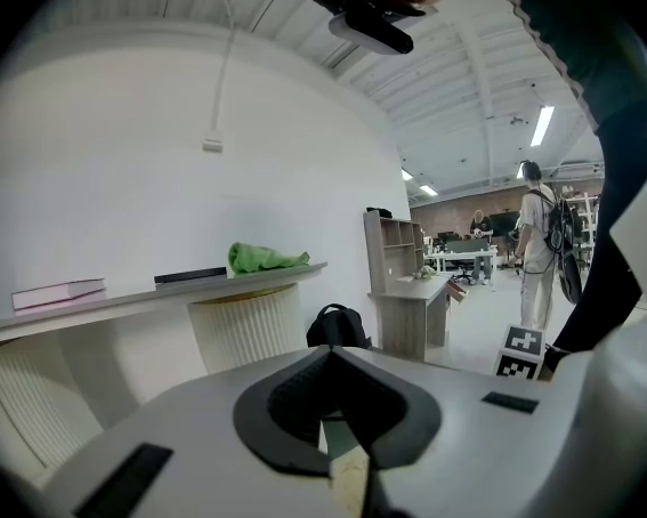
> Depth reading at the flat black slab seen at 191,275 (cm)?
29.4
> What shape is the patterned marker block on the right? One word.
Cube
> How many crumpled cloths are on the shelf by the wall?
Just one
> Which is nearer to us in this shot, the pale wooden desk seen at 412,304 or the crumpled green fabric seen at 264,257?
crumpled green fabric
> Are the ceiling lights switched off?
No, they're on
